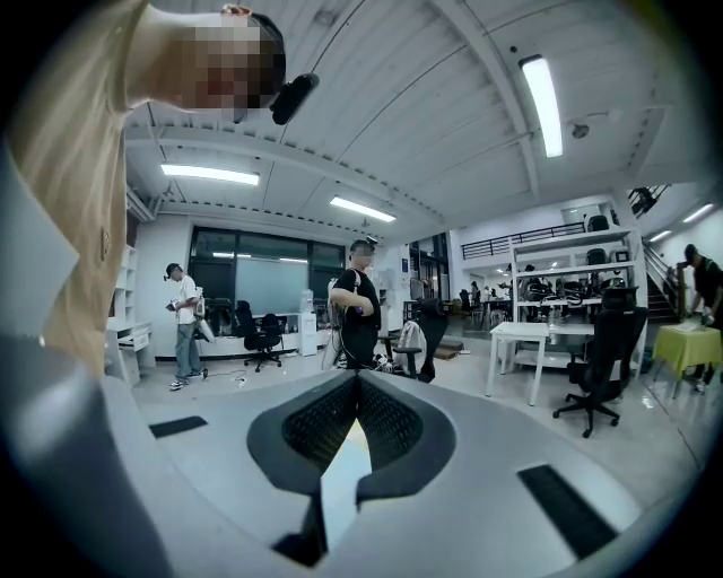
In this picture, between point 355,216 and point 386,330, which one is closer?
point 355,216

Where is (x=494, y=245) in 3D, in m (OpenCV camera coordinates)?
(4.253, -1.241, 4.537)

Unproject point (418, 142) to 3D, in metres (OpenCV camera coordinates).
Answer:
(0.678, -1.650, 1.590)

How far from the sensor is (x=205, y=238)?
2.89 metres

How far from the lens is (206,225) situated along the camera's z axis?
2.81 metres

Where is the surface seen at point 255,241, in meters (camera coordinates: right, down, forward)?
(-2.389, -1.001, 3.504)

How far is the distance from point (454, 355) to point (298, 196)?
411.6 centimetres

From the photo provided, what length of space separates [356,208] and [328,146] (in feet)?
3.27

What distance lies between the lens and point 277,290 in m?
3.71

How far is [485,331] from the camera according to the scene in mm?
3488

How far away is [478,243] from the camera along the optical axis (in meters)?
4.87

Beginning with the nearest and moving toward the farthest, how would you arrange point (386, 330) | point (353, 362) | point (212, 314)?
1. point (353, 362)
2. point (212, 314)
3. point (386, 330)

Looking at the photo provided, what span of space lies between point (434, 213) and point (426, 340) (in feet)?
9.08

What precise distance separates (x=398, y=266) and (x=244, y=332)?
4.37 meters

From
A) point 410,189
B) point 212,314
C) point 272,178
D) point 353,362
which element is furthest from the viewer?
point 212,314

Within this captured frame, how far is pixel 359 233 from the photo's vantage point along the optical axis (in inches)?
177.23

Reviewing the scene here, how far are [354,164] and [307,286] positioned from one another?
2897 millimetres

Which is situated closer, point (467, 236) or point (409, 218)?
point (409, 218)

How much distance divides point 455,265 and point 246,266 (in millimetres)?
6015

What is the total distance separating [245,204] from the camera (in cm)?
278.3

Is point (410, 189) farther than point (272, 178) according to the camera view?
Yes

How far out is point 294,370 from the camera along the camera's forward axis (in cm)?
253.4

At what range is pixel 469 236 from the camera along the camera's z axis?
506.5 centimetres
